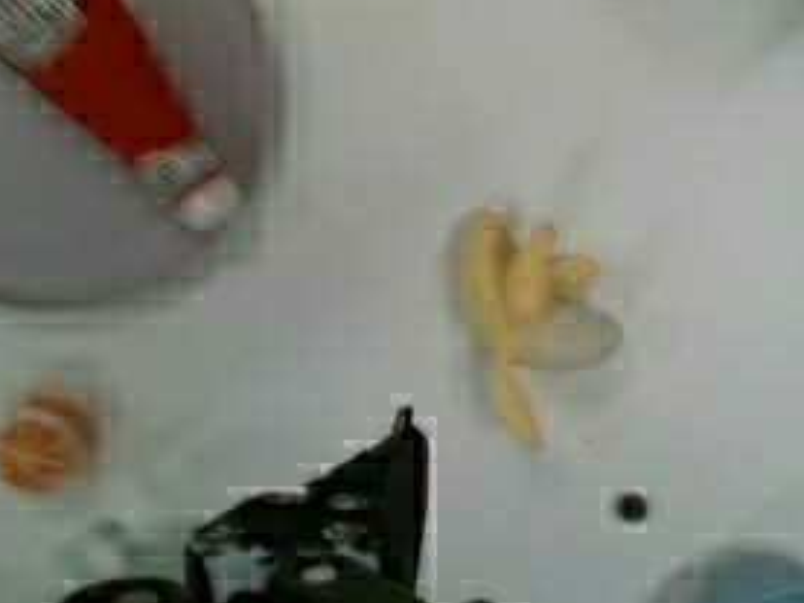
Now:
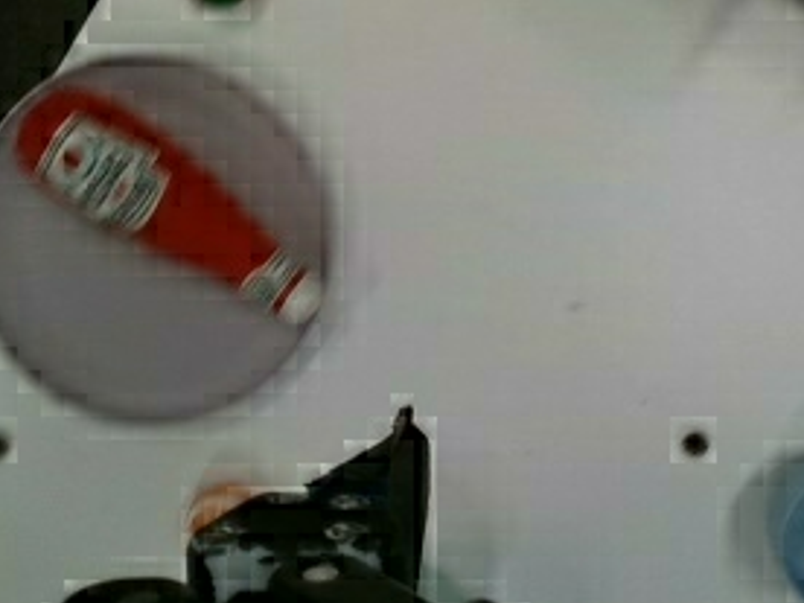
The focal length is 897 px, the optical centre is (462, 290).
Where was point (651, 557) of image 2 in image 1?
out of view
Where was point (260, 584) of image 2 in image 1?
on the gripper
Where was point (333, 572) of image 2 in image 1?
on the gripper
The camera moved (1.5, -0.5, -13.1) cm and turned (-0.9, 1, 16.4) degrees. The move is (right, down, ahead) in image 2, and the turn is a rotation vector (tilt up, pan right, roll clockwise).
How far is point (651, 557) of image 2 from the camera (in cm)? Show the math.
Same point in image 1: out of view, so can't triangulate
Estimated depth ≈ 62.2 cm
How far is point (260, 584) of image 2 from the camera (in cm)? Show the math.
Same point in image 1: it moves with the camera, so can't triangulate
Estimated depth ≈ 10.3 cm
